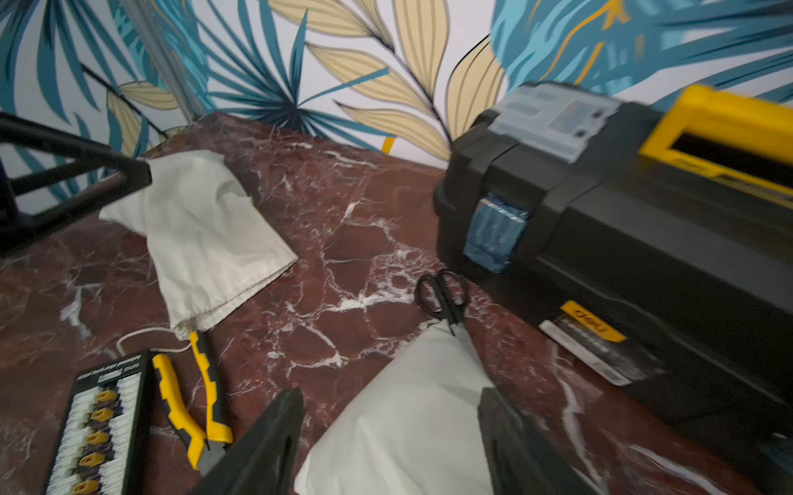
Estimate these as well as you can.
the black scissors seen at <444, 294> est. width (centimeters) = 6.8
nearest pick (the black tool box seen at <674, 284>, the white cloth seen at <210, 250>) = black tool box
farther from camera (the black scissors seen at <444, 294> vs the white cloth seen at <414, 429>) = black scissors
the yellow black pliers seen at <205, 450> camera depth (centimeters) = 25.2
